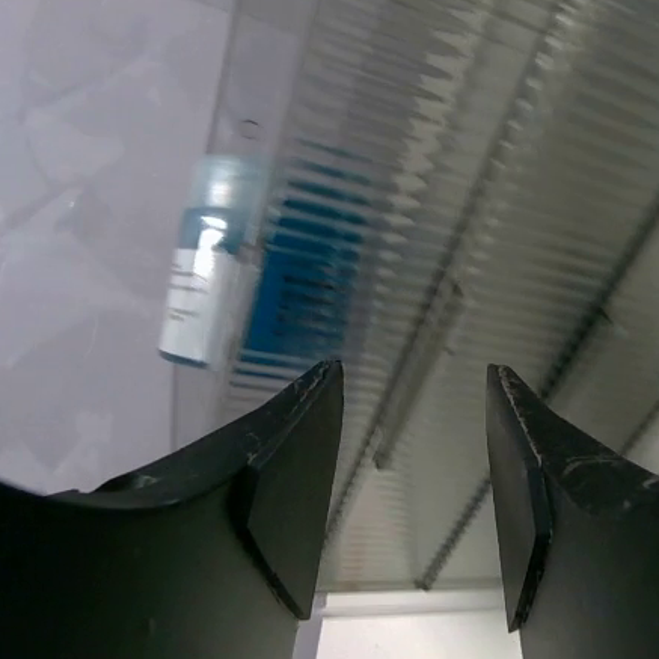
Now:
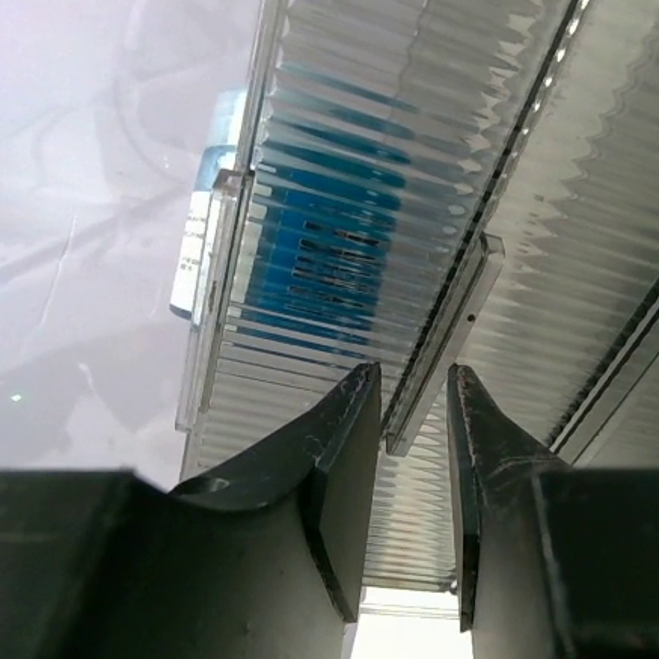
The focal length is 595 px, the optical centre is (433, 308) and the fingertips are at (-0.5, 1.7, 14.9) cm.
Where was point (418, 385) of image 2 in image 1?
[399, 412]
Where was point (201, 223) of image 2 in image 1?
[195, 278]
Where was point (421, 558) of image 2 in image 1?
[391, 559]
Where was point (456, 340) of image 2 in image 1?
[430, 368]
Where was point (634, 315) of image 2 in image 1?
[570, 338]
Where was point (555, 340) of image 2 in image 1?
[511, 361]
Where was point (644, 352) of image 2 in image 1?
[583, 366]
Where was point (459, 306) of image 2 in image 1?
[434, 341]
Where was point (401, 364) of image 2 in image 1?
[377, 390]
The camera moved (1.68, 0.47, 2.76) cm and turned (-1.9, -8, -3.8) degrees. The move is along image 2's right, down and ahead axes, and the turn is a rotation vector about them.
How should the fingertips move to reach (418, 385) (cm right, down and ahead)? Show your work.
Same point in image 1: (399, 412)
Lens distortion: small
With the camera's turn undone = (399, 412) rotated by (1.9, 8, 3.8) degrees = (476, 392)
Disparity in x = 476 - 418 = 58 px
Pixels from centre = 476 - 433 = 43 px
Depth = (focal length * move right - pixels from centre * move ahead) / disparity = (595 * 1.68 - 43 * 2.76) / 58 = (999.6 - 118.68) / 58 = 880.92 / 58 = 15.2 cm
Right of the camera = (x - centre x) * depth / focal length = (418 - 433) * 15.2 / 595 = -0.4 cm
Down from the camera = (y - centre y) * depth / focal length = (385 - 308) * 15.2 / 595 = 2.0 cm
From the fingertips = (right, down, depth) - fingertips = (-0.4, 2.0, 15.2) - (-0.5, 1.7, 14.9) = (0.1, 0.3, 0.3) cm
Between the fingers? yes
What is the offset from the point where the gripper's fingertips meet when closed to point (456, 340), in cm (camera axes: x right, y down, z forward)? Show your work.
Same point in image 1: (430, 368)
Lens distortion: small
With the camera's turn undone = (430, 368) rotated by (1.9, 8, 3.8) degrees = (510, 351)
Disparity in x = 510 - 456 = 54 px
Pixels from centre = 510 - 433 = 77 px
Depth = (focal length * move right - pixels from centre * move ahead) / disparity = (595 * 1.68 - 77 * 2.76) / 54 = (999.6 - 212.52) / 54 = 787.08 / 54 = 14.6 cm
Right of the camera = (x - centre x) * depth / focal length = (456 - 433) * 14.6 / 595 = 0.6 cm
Down from the camera = (y - centre y) * depth / focal length = (340 - 308) * 14.6 / 595 = 0.8 cm
From the fingertips = (right, down, depth) - fingertips = (0.6, 0.8, 14.6) - (-0.5, 1.7, 14.9) = (1.1, -0.9, -0.3) cm
Between the fingers? yes
